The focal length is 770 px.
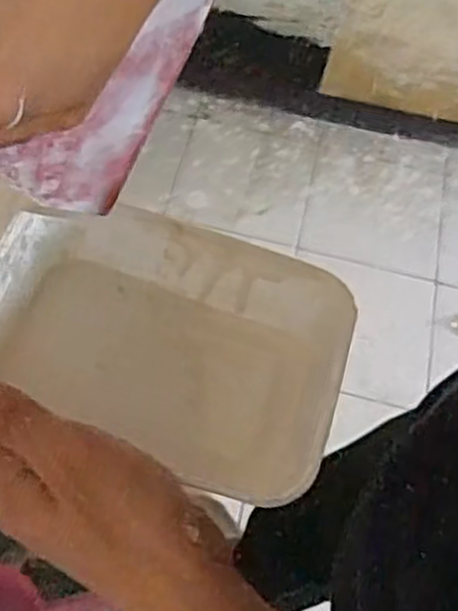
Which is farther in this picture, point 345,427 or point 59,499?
point 345,427

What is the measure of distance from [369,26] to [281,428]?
1455 mm

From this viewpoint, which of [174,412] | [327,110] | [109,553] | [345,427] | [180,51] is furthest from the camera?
[327,110]

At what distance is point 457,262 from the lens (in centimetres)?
172.2

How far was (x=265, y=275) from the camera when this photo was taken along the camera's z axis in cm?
38.4

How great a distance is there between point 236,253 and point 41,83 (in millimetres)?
143

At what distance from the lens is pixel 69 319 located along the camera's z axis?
1.280 feet

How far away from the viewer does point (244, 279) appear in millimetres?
389

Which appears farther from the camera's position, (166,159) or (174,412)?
(166,159)

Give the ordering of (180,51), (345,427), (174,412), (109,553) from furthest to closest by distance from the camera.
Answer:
(345,427) > (174,412) > (180,51) > (109,553)

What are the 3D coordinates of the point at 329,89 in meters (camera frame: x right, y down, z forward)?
(0.243, -0.522, 1.829)

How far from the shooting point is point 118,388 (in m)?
0.382

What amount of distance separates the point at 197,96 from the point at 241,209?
1.174 feet

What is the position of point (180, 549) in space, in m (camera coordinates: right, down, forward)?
(-0.018, 0.088, 0.294)

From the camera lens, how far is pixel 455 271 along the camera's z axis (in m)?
1.710

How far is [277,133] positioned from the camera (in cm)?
188.4

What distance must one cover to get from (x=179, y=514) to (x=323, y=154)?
1.636 metres

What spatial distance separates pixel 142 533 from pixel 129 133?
178mm

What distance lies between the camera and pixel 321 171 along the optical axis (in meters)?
1.827

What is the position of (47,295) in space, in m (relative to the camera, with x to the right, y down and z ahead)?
(-0.093, -0.006, 0.390)

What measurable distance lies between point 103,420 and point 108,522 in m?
0.084

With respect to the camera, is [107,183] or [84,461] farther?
[107,183]

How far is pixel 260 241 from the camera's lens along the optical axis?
5.660 ft
